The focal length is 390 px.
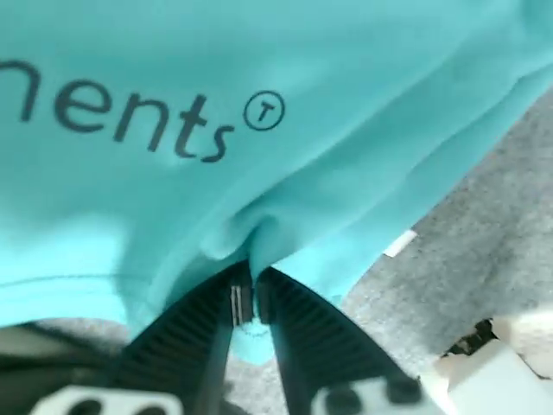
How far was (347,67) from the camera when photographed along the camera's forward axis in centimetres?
10.4

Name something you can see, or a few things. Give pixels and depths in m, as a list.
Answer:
- teal shirt (260,130): 0.107 m

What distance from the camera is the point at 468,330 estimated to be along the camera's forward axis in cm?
21.0

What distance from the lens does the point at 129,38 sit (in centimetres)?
8.6

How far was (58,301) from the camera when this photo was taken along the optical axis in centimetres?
11.5

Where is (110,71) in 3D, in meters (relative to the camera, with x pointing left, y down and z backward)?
(0.037, -0.031, -0.088)

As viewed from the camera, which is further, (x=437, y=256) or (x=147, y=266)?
(x=437, y=256)

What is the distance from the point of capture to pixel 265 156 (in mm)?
112

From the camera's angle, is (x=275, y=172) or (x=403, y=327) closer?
(x=275, y=172)

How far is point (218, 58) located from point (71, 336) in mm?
109

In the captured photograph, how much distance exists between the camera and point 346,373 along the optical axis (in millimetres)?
83

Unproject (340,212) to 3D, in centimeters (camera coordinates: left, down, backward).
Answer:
(-2.0, 0.1, -12.3)

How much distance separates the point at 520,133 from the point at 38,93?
155 mm

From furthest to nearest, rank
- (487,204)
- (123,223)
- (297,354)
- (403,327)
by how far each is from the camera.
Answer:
(403,327), (487,204), (123,223), (297,354)

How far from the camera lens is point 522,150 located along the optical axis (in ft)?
0.495

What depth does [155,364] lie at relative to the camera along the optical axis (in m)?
0.086

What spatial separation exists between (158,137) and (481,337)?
205 millimetres

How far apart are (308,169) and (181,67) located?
0.046 meters
